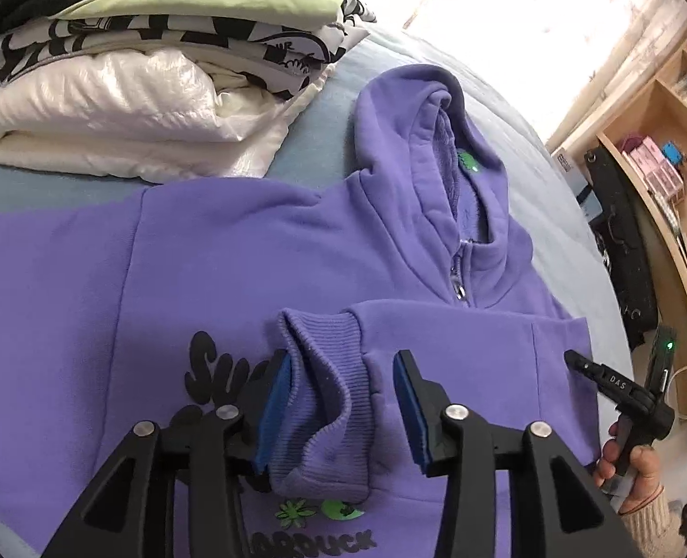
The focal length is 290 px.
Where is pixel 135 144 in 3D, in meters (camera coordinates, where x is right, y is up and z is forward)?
(-0.135, 0.087, 0.140)

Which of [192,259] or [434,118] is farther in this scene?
[434,118]

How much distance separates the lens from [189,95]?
11.7 centimetres

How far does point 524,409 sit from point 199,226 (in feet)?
0.941

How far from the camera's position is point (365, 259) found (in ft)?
0.664

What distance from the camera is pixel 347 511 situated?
0.395ft

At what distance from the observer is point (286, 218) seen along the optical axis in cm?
18.8

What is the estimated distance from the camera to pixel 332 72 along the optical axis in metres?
0.345

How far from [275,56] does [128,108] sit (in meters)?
0.092

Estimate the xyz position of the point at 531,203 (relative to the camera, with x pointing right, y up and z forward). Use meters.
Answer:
(0.357, 0.143, 0.461)

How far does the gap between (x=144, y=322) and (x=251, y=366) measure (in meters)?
0.061

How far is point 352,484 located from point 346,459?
0.041 feet

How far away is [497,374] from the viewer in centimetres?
19.8

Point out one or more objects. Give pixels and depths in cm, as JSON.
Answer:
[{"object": "bed", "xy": [333, 119], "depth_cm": 28.4}, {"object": "ribbed cuff", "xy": [326, 395], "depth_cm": 13.0}, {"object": "purple hoodie", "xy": [236, 271], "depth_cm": 15.8}]

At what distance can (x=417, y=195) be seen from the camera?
10.02 inches

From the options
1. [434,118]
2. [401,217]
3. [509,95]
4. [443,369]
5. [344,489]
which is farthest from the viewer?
[509,95]

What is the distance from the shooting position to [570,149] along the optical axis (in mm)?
1062

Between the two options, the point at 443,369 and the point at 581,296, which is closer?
the point at 443,369
